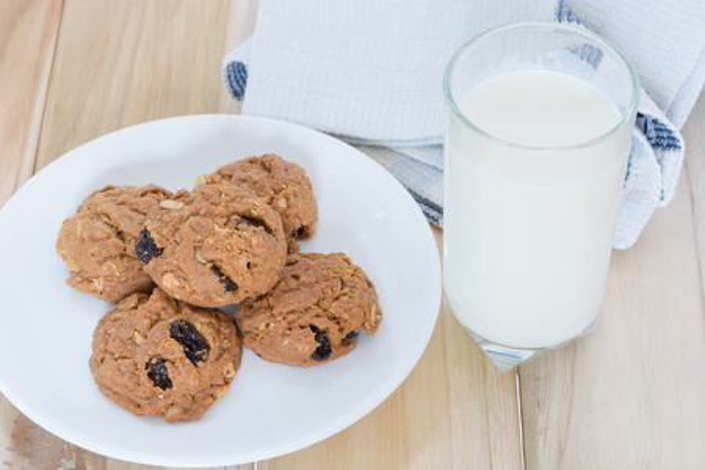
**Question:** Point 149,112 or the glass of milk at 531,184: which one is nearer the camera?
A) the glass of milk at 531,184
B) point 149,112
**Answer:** A

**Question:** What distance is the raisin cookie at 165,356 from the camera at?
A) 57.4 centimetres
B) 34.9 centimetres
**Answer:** A

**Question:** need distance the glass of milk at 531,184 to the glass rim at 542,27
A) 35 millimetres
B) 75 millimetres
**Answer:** B

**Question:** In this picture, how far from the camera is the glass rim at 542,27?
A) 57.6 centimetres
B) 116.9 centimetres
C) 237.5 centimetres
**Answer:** A

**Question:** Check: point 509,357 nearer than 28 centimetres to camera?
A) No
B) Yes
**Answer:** A

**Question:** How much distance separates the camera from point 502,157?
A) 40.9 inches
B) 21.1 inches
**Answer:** B

